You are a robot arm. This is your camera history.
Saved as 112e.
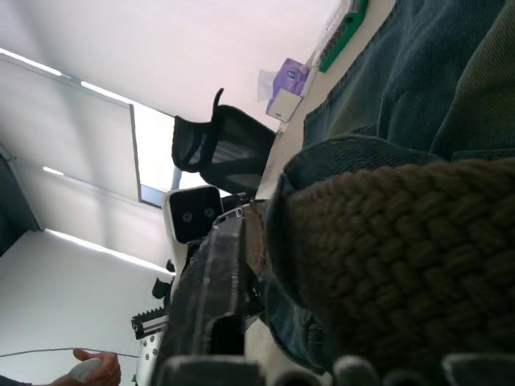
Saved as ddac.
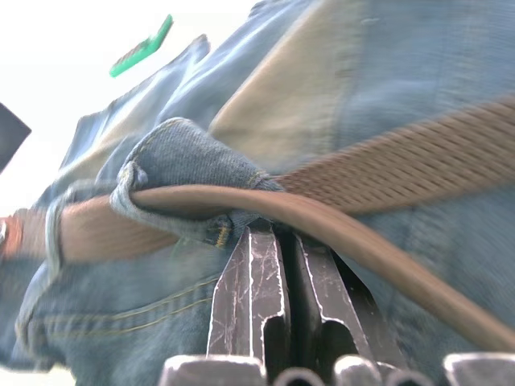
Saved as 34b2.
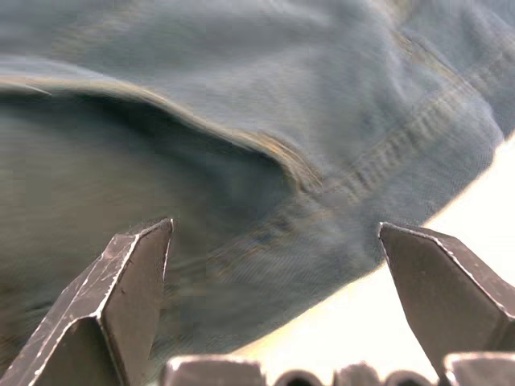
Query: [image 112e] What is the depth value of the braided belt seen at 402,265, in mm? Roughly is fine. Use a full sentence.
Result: From where the picture was taken, the braided belt seen at 402,265 is about 65 millimetres away.
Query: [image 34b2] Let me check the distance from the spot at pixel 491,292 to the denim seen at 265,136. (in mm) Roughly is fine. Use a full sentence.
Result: The segment joining the spot at pixel 491,292 and the denim seen at 265,136 has a length of 91 millimetres.
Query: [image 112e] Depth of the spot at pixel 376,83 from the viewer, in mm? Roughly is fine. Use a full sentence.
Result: The camera's distance to the spot at pixel 376,83 comes out to 314 millimetres.
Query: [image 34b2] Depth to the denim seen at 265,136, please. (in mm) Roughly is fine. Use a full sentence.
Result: The z-distance from the camera to the denim seen at 265,136 is 129 millimetres.
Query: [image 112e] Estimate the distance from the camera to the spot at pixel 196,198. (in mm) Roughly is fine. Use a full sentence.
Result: The spot at pixel 196,198 lies at roughly 246 millimetres from the camera.
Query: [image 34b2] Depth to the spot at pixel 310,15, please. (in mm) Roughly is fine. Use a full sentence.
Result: The spot at pixel 310,15 appears at a camera distance of 153 millimetres.
